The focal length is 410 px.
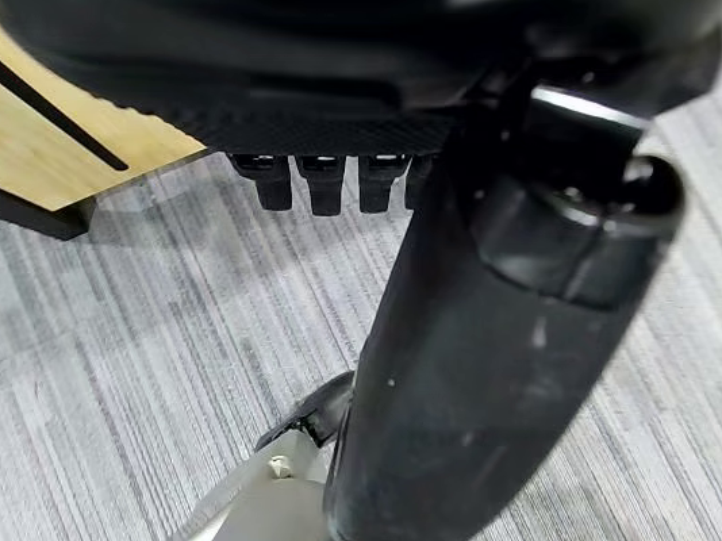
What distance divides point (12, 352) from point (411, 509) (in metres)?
0.730

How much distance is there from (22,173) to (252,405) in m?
0.396

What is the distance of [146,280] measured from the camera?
1.997 ft

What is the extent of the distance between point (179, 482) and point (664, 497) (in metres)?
0.691

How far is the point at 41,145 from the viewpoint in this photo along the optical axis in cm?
41.9

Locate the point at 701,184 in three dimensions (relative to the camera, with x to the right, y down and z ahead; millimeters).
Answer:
(550, -139, 667)

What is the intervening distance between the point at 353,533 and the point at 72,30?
0.096m

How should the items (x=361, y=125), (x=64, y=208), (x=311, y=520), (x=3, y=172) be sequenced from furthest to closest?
1. (x=64, y=208)
2. (x=3, y=172)
3. (x=311, y=520)
4. (x=361, y=125)

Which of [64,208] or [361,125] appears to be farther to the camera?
[64,208]

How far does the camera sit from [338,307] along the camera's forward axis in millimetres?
612

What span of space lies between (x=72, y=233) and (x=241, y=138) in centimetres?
66.3

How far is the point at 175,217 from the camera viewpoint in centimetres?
62.3

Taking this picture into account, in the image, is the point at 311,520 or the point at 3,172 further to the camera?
the point at 3,172

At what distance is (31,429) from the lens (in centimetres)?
57.5

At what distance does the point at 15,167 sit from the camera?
16.95 inches

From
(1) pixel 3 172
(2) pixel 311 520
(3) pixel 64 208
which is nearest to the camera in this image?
(2) pixel 311 520

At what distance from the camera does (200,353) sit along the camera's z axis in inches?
23.50

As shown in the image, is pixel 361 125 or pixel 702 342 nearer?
pixel 361 125

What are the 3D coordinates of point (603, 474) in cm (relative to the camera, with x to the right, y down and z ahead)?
(34.9, 29.2, 59.5)

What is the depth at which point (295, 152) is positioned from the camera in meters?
0.080

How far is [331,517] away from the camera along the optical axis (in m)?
0.091

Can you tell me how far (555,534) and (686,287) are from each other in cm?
41.9

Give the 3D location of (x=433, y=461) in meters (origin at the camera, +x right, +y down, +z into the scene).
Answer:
(0.011, 0.030, 0.065)
